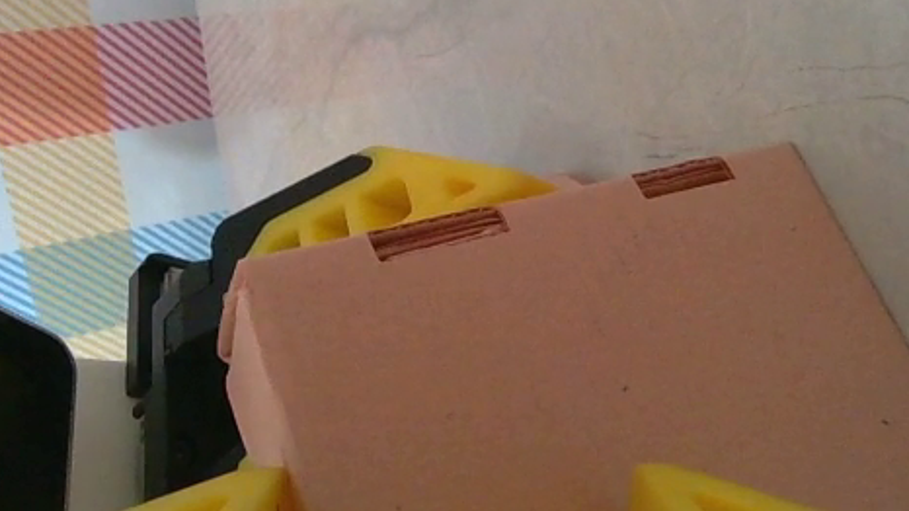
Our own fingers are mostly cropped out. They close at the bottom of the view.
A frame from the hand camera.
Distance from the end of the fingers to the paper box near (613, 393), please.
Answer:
26 mm
